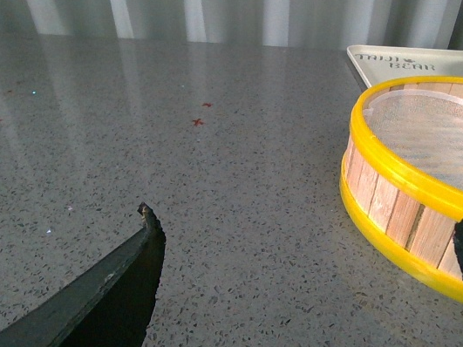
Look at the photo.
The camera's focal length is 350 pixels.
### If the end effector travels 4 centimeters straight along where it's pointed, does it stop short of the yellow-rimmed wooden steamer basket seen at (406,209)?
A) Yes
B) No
A

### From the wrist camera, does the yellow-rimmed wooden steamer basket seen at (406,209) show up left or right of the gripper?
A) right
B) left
A

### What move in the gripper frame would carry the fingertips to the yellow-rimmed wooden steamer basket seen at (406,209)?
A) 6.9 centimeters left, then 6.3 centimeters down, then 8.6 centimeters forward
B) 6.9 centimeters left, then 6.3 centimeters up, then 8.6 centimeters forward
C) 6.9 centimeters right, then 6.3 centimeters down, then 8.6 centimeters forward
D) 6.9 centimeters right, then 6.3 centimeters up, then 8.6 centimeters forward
C

